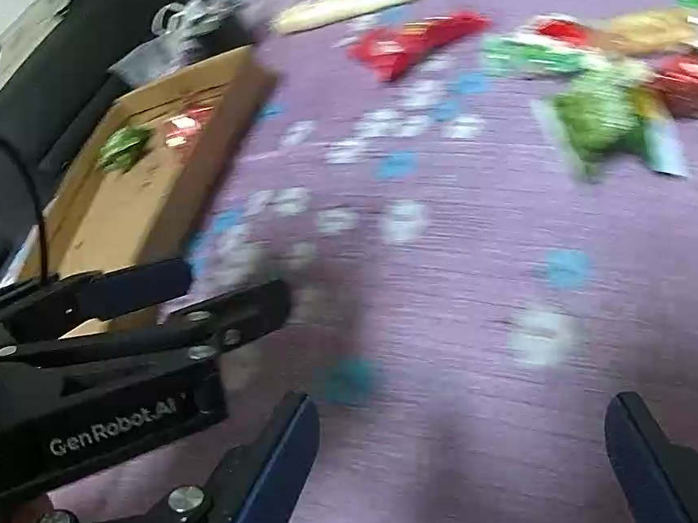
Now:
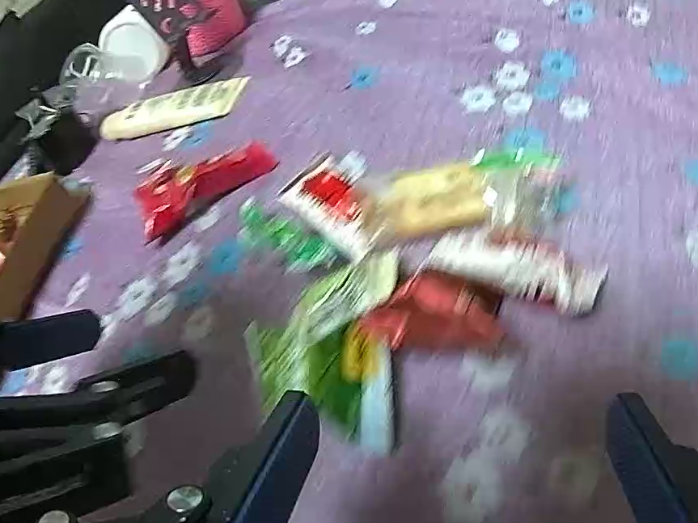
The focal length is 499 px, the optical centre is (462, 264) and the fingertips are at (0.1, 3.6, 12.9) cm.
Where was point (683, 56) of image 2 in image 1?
out of view
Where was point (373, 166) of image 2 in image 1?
[581, 17]
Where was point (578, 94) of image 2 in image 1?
out of view
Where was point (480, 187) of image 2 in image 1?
[682, 19]
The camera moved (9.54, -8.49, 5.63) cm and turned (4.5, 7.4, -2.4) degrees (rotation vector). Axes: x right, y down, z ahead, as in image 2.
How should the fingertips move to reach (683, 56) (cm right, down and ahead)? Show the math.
In image 1: out of view, so can't triangulate
Depth by eye ≈ 27.7 cm
Right of the camera ≈ 14.1 cm
Down from the camera ≈ -13.3 cm
Offset = (right, down, depth) - fingertips = (14.1, -13.3, 27.7) - (0.1, 3.6, 12.9) = (14.0, -16.9, 14.8) cm
Between the fingers? no
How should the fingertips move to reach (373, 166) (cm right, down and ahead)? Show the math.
In image 1: (581, 17)
Lens distortion: too large to triangulate
Depth by eye ≈ 26.4 cm
Right of the camera ≈ -4.8 cm
Down from the camera ≈ -5.4 cm
Offset = (right, down, depth) - fingertips = (-4.8, -5.4, 26.4) - (0.1, 3.6, 12.9) = (-4.9, -9.0, 13.5) cm
Between the fingers? no
